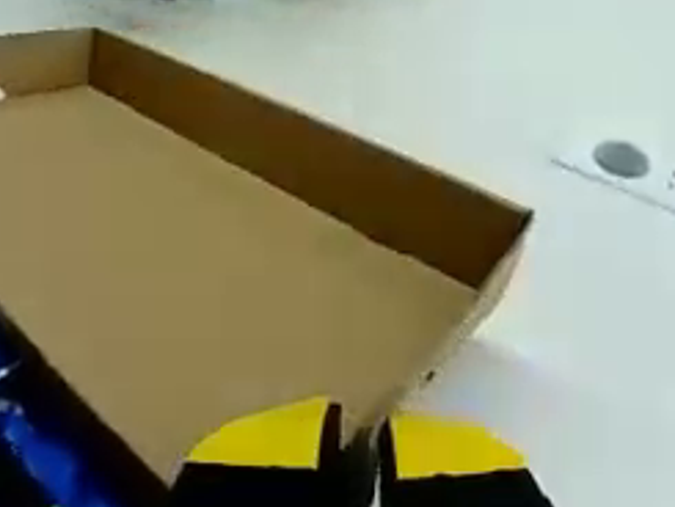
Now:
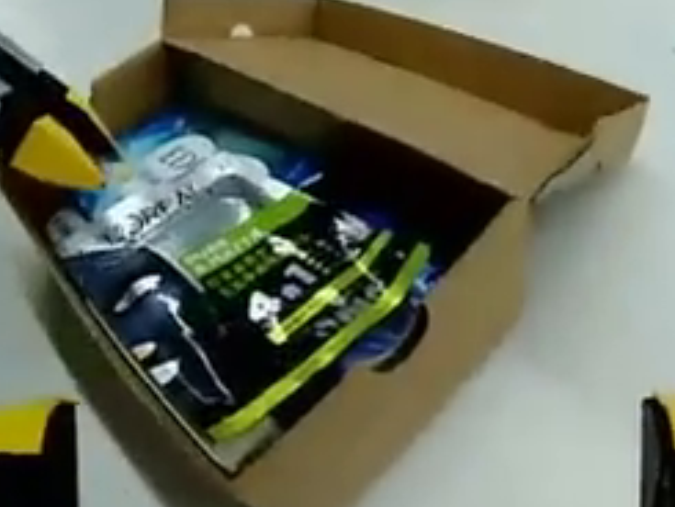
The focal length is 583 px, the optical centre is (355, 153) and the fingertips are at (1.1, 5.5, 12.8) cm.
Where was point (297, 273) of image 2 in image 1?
out of view
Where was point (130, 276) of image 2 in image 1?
out of view
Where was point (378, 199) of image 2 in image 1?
[64, 434]
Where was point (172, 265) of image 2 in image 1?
out of view
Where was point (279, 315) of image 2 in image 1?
out of view
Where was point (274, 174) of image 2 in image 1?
out of view
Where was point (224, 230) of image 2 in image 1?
out of view
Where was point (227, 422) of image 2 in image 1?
out of view
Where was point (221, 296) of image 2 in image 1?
out of view
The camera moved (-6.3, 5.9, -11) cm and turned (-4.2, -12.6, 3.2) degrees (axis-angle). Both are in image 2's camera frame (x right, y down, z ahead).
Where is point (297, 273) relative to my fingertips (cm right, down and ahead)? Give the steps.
Same point in image 1: out of view, so can't triangulate
Depth ≈ 24.9 cm
Right of the camera = (x - centre x) * depth / focal length = (297 - 355) * 24.9 / 583 = -2.5 cm
Down from the camera = (y - centre y) * depth / focal length = (273 - 153) * 24.9 / 583 = 5.1 cm
From the fingertips = (right, down, depth) - fingertips = (-2.5, 5.1, 24.9) - (1.1, 5.5, 12.8) = (-3.6, -0.4, 12.1) cm
Would closing now pinch that exact spot? no
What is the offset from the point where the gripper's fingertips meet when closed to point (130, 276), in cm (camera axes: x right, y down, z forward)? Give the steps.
Same point in image 1: out of view, so can't triangulate
Depth ≈ 25.3 cm
Right of the camera ≈ -10.5 cm
Down from the camera ≈ 5.8 cm
From the fingertips = (right, down, depth) - fingertips = (-10.5, 5.8, 25.3) - (1.1, 5.5, 12.8) = (-11.6, 0.3, 12.5) cm
Would closing now pinch that exact spot? no
